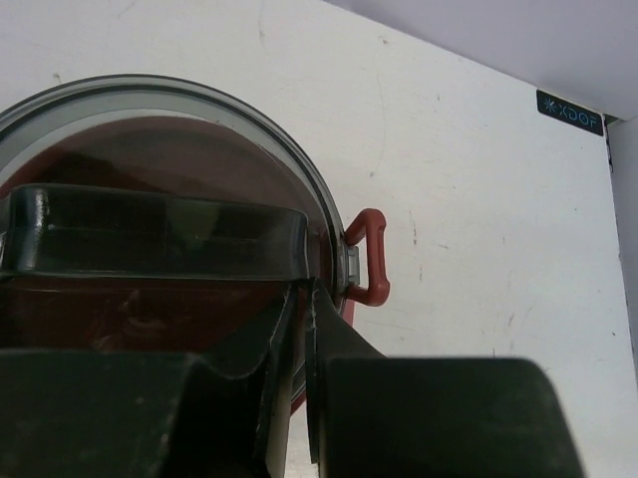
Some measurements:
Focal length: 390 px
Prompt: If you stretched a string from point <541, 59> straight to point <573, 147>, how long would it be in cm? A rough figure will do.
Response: ~11 cm

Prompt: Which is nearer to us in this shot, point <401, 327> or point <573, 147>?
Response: point <401, 327>

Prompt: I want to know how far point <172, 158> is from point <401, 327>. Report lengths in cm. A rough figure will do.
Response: ~25 cm

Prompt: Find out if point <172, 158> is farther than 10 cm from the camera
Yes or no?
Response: yes

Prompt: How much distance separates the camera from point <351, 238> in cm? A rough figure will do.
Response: ~16 cm

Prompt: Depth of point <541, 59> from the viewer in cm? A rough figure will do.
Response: ~44 cm

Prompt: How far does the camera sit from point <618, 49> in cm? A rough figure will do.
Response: ~42 cm

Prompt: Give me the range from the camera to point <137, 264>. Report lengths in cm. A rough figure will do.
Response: ~10 cm

